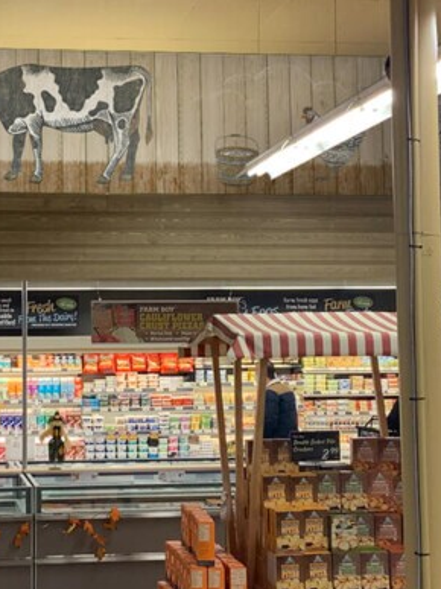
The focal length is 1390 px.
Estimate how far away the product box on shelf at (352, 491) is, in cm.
743.4
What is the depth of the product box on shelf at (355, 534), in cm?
719.1
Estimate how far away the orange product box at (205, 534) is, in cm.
734.0
